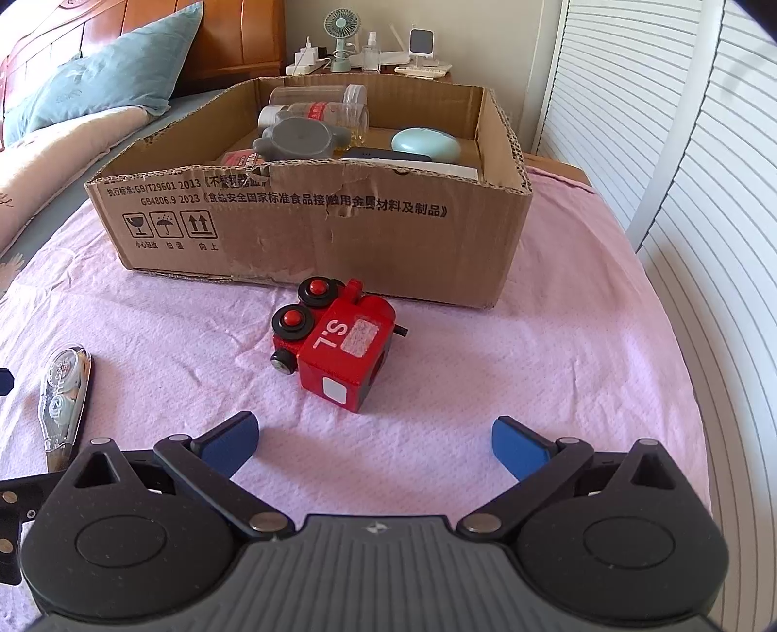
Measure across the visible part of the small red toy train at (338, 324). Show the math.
Real size ~ 5.2 cm
Edge pixels: (301, 385), (362, 288)
Size in the image = sqrt((362 - 301)**2 + (385 - 288)**2) = 115 px
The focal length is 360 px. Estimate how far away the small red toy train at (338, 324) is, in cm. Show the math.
Distance = focal length * real size / size in the image = 360 * 5.2 / 115 = 16.3 cm
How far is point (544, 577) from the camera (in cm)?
3.9
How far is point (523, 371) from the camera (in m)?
0.171
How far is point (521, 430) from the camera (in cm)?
11.3
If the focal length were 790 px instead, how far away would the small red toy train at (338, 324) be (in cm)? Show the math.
Distance = focal length * real size / size in the image = 790 * 5.2 / 115 = 35.7 cm
